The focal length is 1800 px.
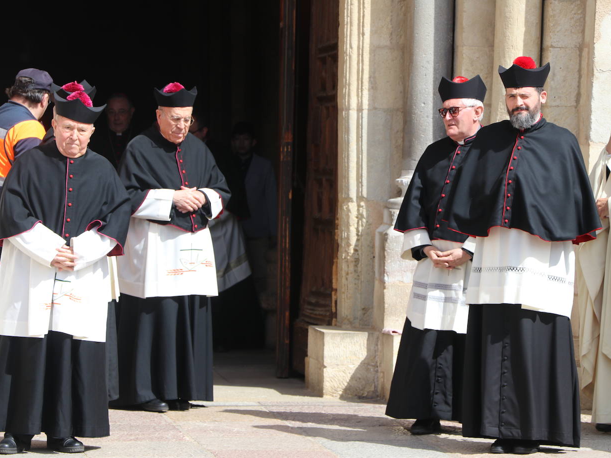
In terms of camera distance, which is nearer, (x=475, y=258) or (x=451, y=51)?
(x=475, y=258)

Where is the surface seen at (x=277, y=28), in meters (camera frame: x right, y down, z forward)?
(-0.25, -1.81, 16.22)

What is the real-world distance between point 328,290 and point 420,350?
118 inches

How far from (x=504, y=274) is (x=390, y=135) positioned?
3.40 meters

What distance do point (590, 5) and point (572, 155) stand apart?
237 centimetres

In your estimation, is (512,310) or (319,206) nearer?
(512,310)

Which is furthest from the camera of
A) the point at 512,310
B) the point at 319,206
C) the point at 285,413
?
the point at 319,206

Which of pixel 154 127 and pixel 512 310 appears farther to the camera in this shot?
pixel 154 127

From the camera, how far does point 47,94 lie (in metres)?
10.4

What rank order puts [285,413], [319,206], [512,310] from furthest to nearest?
[319,206]
[285,413]
[512,310]

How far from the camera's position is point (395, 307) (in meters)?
11.3

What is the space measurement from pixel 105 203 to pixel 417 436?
6.78 feet

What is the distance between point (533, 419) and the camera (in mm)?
8224

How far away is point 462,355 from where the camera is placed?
30.7 ft

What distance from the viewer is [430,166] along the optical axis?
962 cm

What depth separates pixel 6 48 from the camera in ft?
63.1

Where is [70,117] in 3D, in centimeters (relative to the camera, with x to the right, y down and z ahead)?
(-109, -52, 831)

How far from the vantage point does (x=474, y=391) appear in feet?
28.1

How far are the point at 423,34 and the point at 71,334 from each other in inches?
156

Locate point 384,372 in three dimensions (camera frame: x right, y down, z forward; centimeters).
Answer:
(50, 90, 1131)

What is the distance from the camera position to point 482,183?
28.5ft

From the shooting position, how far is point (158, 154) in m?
10.7

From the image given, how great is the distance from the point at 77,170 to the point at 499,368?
2188mm
